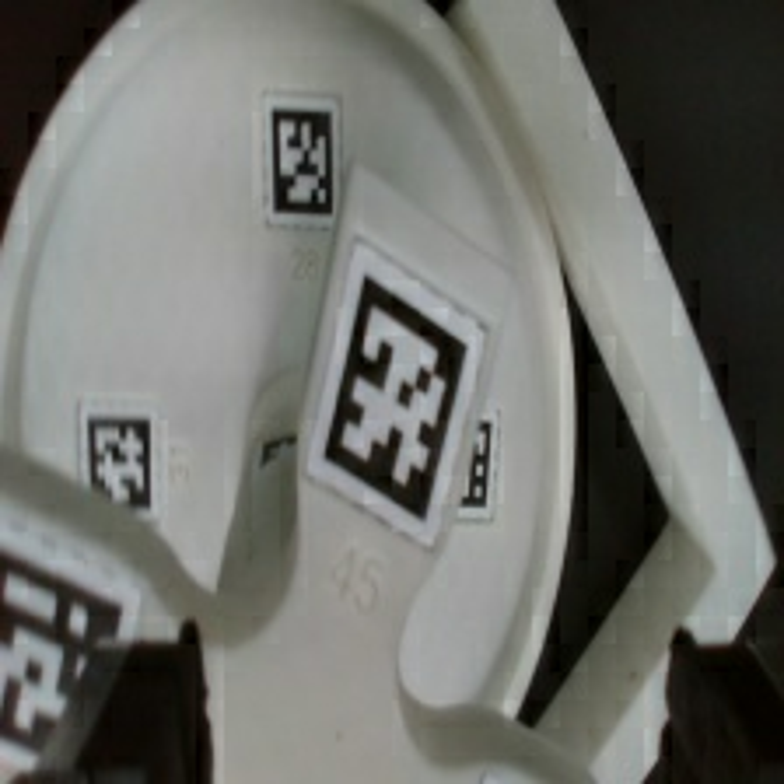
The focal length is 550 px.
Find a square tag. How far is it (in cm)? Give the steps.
Pixel: (299, 131)
Endpoints: (267, 161), (337, 161)
Size in pixels = 337 - 267 = 70 px
Real size ≈ 2.4 cm
Distance = focal length * real size / size in pixels = 550 * 2.4 / 70 = 18.9 cm
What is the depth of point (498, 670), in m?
0.228
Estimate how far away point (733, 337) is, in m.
0.235
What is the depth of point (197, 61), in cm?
18.1
